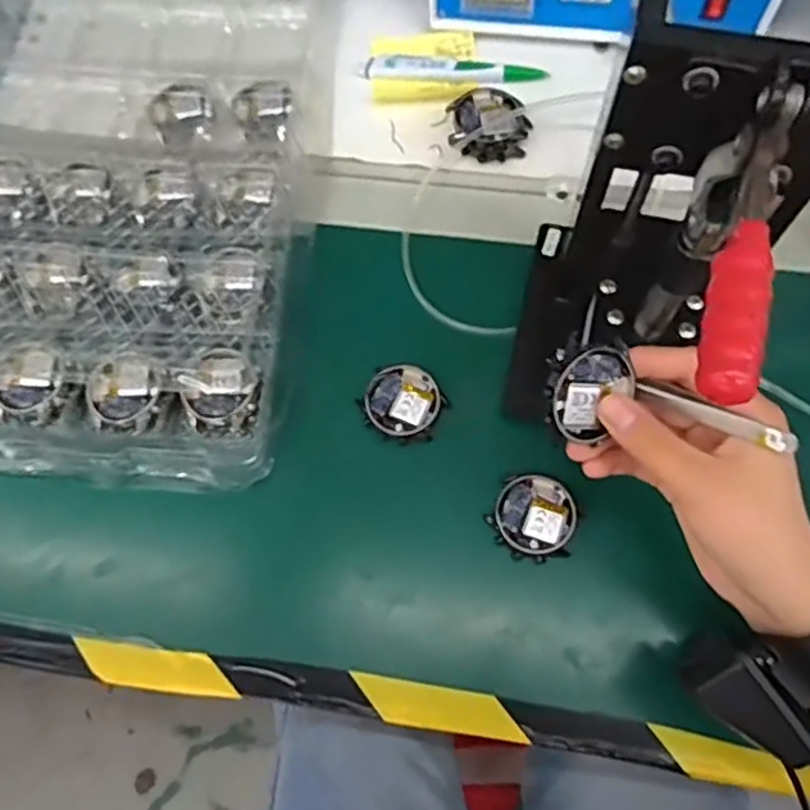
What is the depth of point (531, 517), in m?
0.410
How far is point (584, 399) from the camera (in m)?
0.326
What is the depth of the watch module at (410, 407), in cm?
44.4
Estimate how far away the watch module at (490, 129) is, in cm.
49.3
